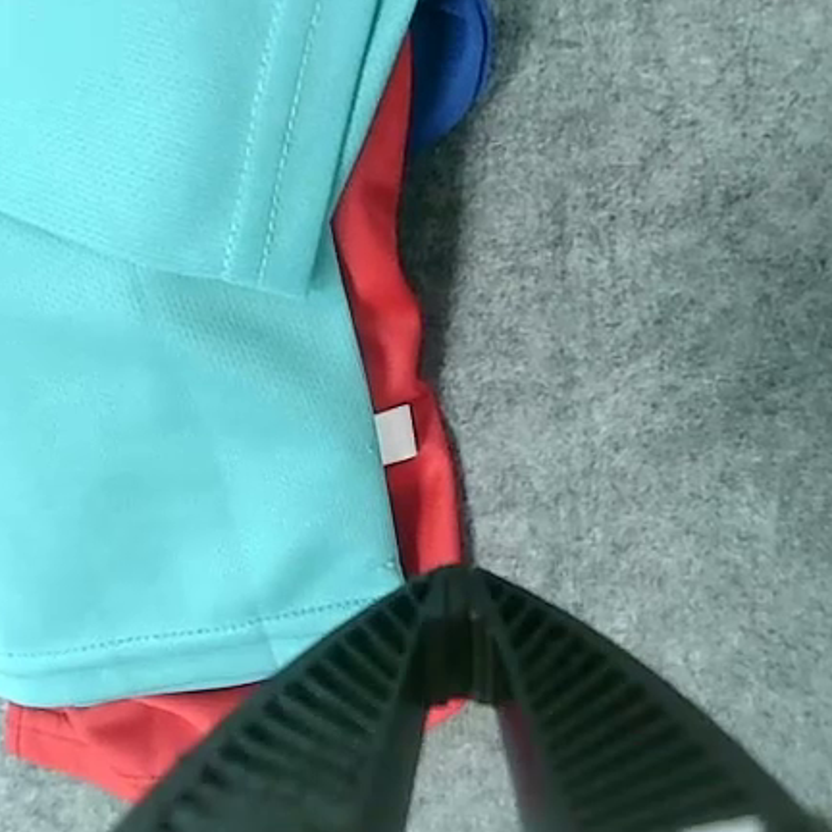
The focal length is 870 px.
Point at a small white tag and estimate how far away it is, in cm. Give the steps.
Location: (395, 428)
Edges: (391, 409), (401, 460)
Span in pixels = √((401 - 391)² + (460 - 409)²) = 52 px
True span ≈ 1.3 cm
Distance = focal length · true span / span in pixels = 870 · 1.3 / 52 = 21.8 cm
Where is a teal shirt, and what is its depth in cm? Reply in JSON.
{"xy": [147, 503], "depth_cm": 20.3}
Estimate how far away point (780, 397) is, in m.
0.207
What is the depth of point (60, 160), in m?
0.169
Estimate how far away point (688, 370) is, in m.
0.212
